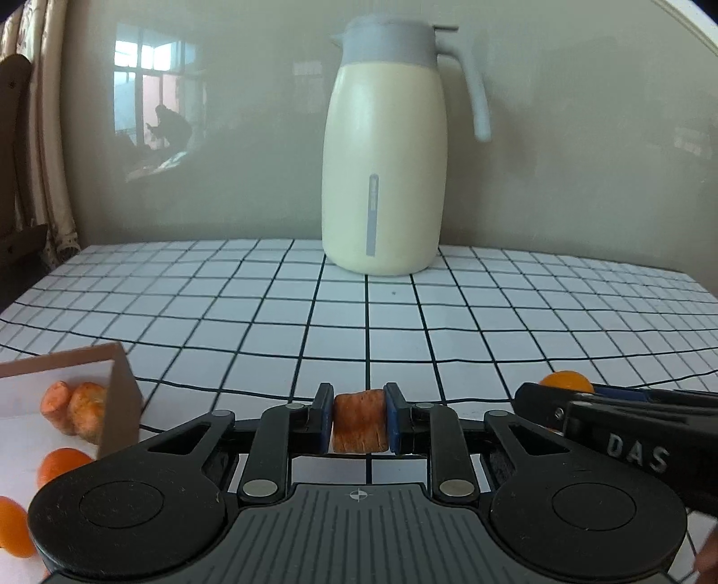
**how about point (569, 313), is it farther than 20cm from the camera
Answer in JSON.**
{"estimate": true}

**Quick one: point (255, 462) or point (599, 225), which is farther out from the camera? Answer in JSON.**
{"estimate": "point (599, 225)"}

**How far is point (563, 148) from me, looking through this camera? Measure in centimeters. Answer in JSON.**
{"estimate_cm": 38.3}

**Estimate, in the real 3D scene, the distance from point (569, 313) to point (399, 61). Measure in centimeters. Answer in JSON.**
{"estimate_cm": 29.5}

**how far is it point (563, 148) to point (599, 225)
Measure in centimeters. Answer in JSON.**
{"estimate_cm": 14.8}

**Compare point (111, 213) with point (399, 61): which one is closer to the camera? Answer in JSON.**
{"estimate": "point (399, 61)"}

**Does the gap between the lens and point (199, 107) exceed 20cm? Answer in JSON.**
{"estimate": true}

